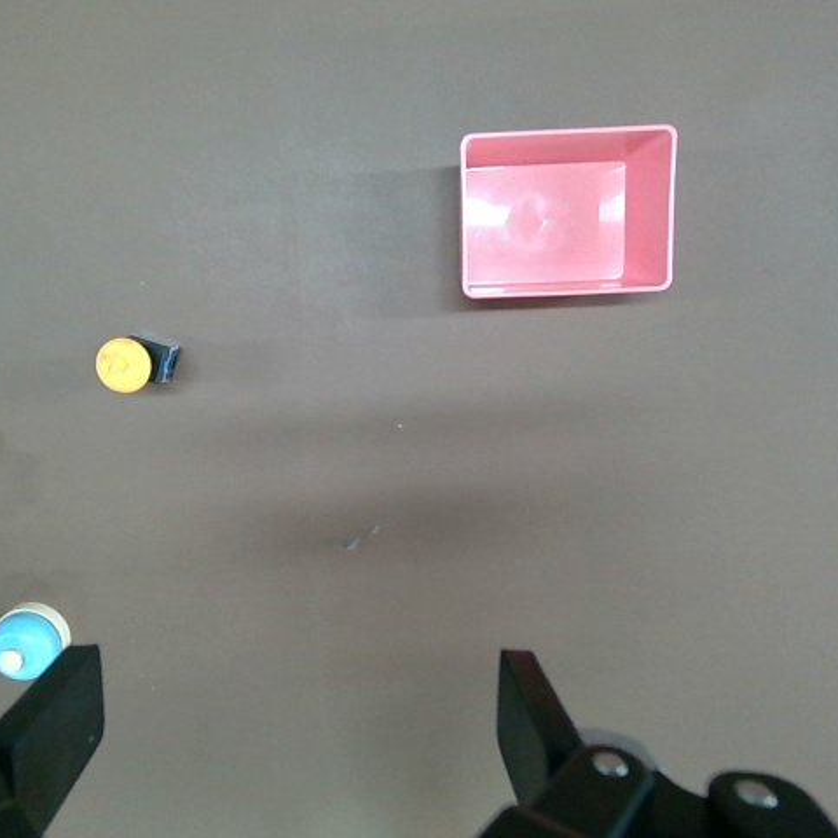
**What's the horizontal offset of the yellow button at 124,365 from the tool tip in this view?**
That's 14.5 centimeters to the left.

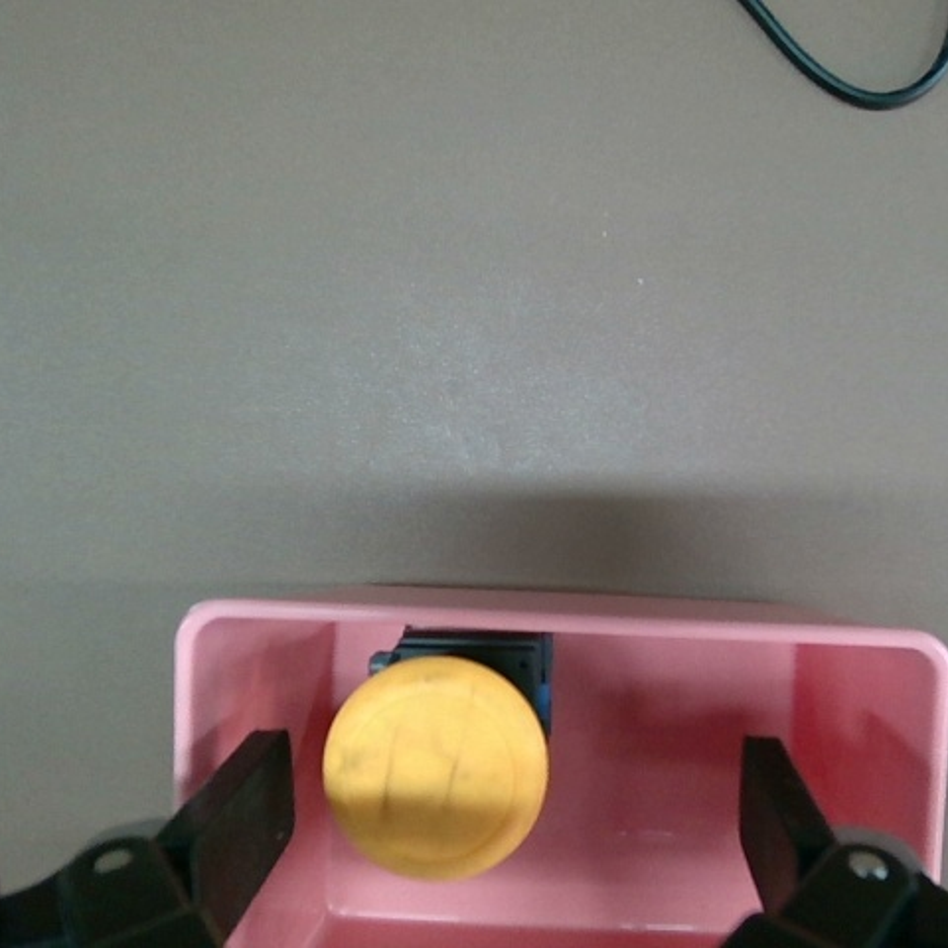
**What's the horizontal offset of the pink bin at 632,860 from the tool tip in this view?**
That's 2.7 centimeters to the right.

